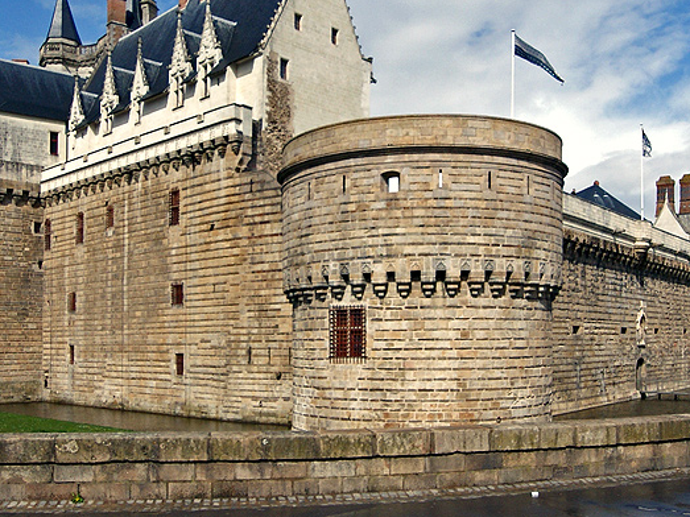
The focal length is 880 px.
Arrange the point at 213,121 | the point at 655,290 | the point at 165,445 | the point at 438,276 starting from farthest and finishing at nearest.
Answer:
1. the point at 655,290
2. the point at 213,121
3. the point at 438,276
4. the point at 165,445

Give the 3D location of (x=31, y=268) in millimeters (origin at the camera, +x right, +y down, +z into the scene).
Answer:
(-13102, 415, 35905)

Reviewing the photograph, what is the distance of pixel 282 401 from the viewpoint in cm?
2538

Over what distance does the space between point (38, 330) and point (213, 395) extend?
12.3 metres

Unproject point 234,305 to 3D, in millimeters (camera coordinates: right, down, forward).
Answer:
(-3348, 1403, 26342)

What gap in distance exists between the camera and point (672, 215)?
53740mm

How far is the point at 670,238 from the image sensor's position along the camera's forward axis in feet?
148

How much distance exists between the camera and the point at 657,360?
38.1 meters

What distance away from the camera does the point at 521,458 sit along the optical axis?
13097mm

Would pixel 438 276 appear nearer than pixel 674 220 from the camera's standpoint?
Yes

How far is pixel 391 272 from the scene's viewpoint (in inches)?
714

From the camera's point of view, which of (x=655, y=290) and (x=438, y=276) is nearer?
(x=438, y=276)

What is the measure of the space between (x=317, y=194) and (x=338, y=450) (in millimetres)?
8390

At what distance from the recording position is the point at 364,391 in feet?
60.4

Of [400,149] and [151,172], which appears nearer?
[400,149]

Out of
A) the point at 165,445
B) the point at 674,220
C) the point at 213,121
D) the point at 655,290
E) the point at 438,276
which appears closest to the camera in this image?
the point at 165,445

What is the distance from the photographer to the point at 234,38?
2976cm

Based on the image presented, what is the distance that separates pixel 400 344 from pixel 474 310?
1.67 metres

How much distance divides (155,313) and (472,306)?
48.0 ft

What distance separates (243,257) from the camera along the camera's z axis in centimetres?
2610

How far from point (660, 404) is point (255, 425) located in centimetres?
1537

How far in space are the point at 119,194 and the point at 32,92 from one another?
10.3m

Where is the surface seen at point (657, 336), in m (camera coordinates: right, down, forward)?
(13.26, 3.31, 38.48)
